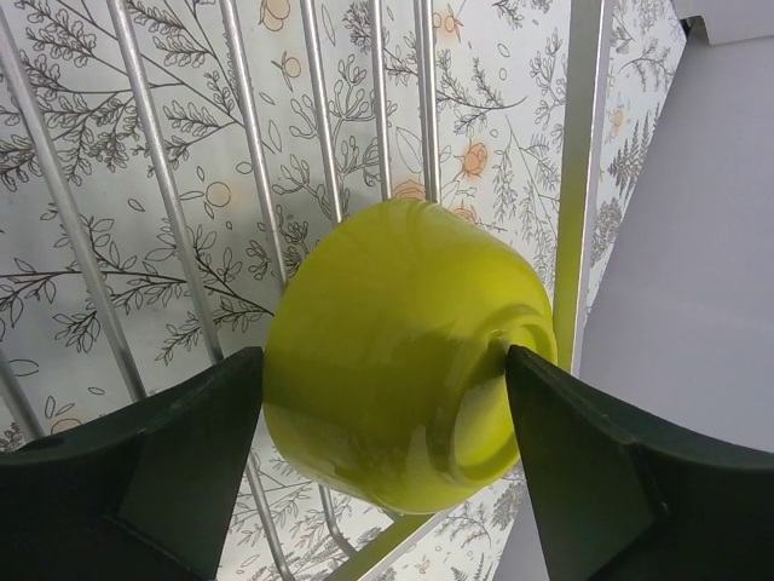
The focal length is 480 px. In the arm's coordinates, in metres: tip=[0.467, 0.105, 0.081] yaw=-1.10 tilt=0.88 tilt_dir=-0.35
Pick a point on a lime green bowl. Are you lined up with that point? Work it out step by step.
Lime green bowl: at (402, 315)
Spot straight below the gripper: (383, 357)
Gap right in the picture ≈ -0.007 m (as if seen from straight overhead; perspective puts the point's pixel right of the landing spot)
Gap up in the picture ≈ 0.021 m
Picture right, in the arm's axes = (cos(yaw), sin(yaw)) = (cos(-1.10), sin(-1.10)) = (0.454, -0.891)
Picture up, in the arm's axes = (-sin(yaw), cos(yaw)) = (0.891, 0.454)
Move = gap right × picture right + gap up × picture up = -0.007 × (0.454, -0.891) + 0.021 × (0.891, 0.454) = (0.016, 0.016) m
Goal = tip + move = (0.467, 0.105) + (0.016, 0.016) = (0.483, 0.121) m
Length of the move = √(0.016² + 0.016²) = 0.023 m
Lined up (within 0.02 m)? 0.023 ≥ 0.02, so no
